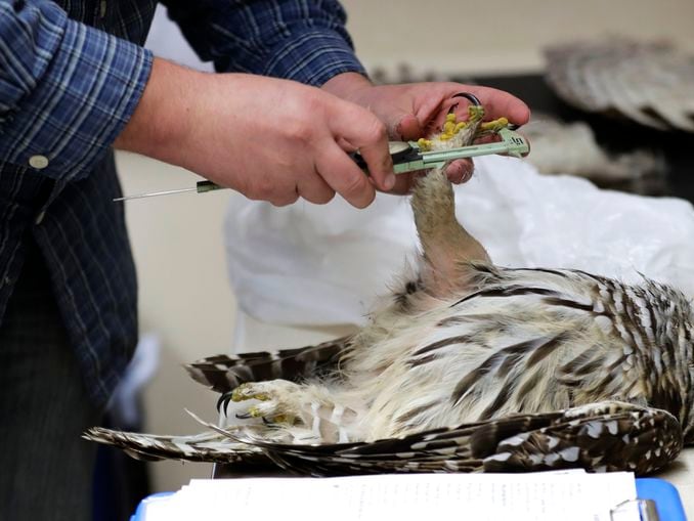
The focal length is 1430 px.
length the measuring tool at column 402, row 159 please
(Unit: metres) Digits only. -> 0.240
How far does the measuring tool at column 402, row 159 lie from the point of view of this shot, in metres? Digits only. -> 0.824
